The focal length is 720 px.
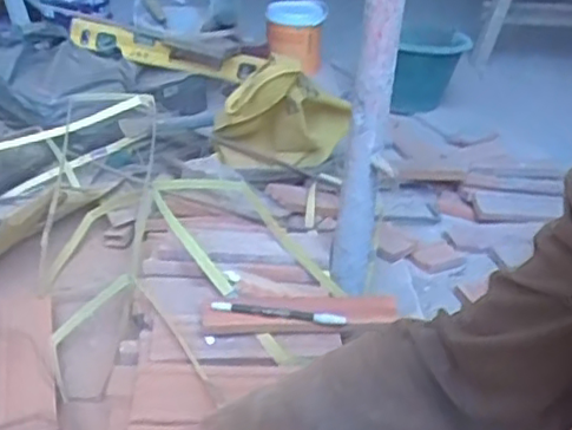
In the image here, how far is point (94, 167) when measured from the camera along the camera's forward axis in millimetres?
1226

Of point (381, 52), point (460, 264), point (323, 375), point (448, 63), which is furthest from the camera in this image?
point (448, 63)

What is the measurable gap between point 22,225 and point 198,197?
0.268 meters

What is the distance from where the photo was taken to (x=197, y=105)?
62.09 inches

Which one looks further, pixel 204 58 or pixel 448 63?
pixel 448 63

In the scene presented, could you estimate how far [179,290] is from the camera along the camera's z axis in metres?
0.891

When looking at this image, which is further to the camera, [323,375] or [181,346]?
[181,346]

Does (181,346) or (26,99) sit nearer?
(181,346)

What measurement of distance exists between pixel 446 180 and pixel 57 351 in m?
0.763

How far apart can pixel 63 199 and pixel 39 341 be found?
25.1cm

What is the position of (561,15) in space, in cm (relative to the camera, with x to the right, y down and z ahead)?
(77.3, -55.7, 201.9)

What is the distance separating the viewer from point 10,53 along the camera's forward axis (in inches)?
45.72

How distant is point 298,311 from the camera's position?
2.655 feet

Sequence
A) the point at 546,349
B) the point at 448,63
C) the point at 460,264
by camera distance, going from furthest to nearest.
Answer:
1. the point at 448,63
2. the point at 460,264
3. the point at 546,349

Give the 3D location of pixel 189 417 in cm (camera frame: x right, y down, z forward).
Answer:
(-9.8, 20.5, 73.0)

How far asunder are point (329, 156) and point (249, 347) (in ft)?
1.777

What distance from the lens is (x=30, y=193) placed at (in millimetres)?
1163

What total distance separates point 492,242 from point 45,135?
0.720m

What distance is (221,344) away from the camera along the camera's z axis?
2.595 ft

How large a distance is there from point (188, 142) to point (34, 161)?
28.3 cm

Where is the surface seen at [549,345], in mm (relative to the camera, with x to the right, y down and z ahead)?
(127, 63, 347)

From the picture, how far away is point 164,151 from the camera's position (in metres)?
1.263

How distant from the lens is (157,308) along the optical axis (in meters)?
0.839
